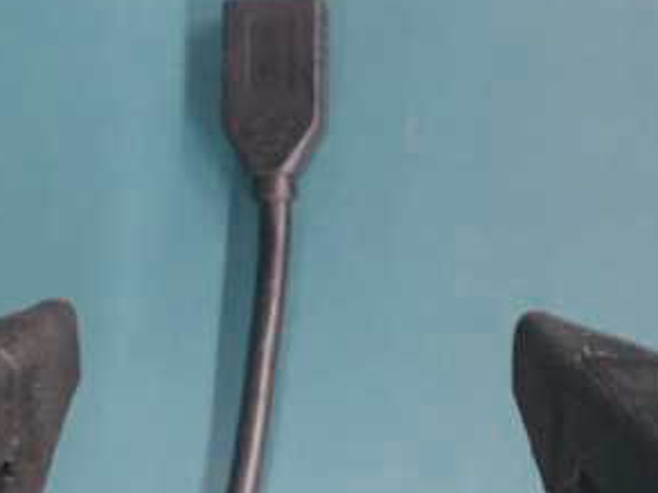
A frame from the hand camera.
Give an estimate of the distance between the socket located at 271,82 and the point at 465,476. I need it in cm. -> Approx. 7cm.
Can you estimate how far the point at 37,106 is from the point at 298,241, in cm? -> Approx. 5cm.
How much distance separates the camera from the socket located at 271,82, in cm? -> Approx. 24cm.
camera to the point at 440,415 distance pls
I need it in cm. -> Approx. 25cm.
In the actual world, the point at 201,383 is how far from the point at 413,7, in cm? -> Approx. 7cm.
Camera distance of the point at 298,241, in cm? -> Approx. 25cm.
